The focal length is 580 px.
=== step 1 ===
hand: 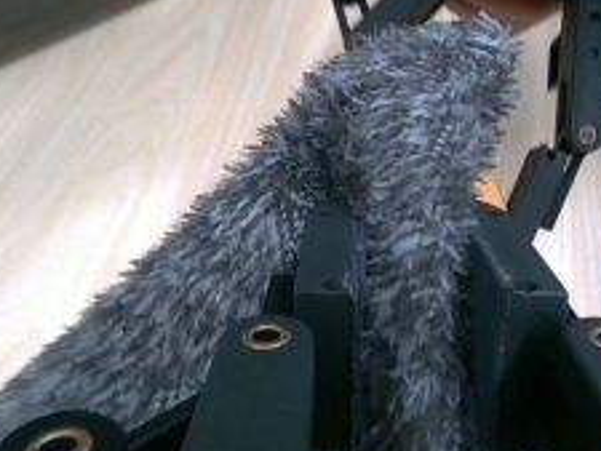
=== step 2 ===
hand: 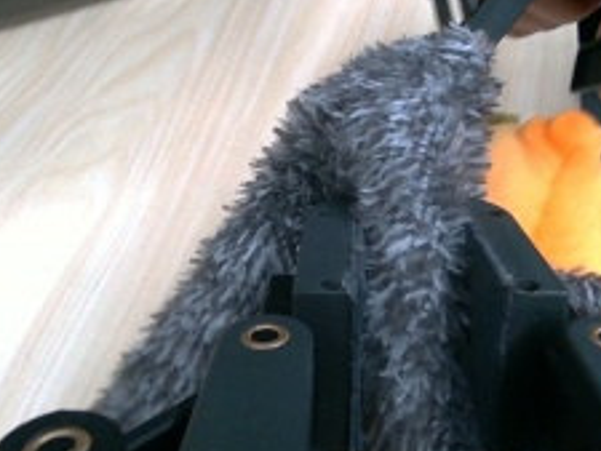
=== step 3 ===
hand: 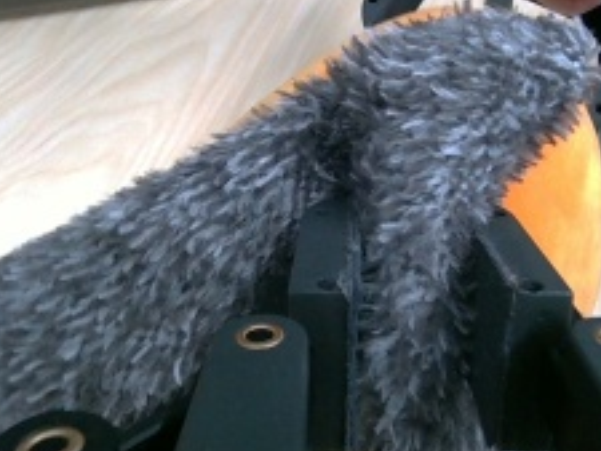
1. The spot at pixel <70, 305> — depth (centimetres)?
10.0 centimetres
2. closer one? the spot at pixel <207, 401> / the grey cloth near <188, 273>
the spot at pixel <207, 401>
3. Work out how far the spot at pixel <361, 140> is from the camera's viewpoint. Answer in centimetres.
10.5 centimetres
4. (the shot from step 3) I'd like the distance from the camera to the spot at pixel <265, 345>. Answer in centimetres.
7.1 centimetres
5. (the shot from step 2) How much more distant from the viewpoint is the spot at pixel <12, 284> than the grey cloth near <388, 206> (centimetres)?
14.1 centimetres
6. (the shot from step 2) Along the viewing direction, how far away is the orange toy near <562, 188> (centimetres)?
14.0 centimetres
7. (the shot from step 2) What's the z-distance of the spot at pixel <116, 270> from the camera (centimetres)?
24.0 centimetres
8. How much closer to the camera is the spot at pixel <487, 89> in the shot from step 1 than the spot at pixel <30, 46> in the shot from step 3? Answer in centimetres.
18.8 centimetres
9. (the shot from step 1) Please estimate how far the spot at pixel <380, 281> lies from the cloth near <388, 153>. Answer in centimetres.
2.0 centimetres
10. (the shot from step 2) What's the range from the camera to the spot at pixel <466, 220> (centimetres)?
9.2 centimetres
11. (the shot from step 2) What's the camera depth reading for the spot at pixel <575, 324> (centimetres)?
7.0 centimetres
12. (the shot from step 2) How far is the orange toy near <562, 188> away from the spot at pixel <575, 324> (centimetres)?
8.0 centimetres
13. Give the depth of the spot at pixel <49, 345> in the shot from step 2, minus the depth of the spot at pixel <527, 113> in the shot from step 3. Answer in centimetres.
12.0 centimetres
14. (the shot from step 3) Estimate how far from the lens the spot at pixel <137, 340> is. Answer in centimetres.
10.0 centimetres
